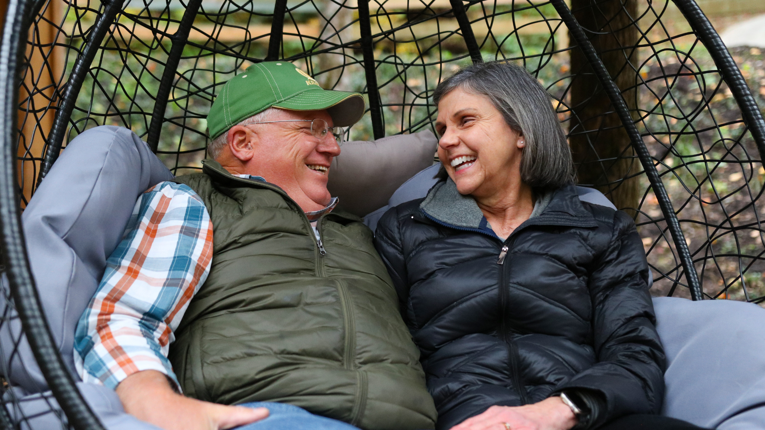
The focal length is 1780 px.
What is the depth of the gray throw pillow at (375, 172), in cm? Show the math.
Opposite edges: (339, 207), (428, 130)
Actual size: about 21.3 cm
Apparent size = sqrt((428 - 339)^2 + (207 - 130)^2) = 118 px
Distance = focal length * actual size / apparent size = 1780 * 21.3 / 118 = 321.3 cm
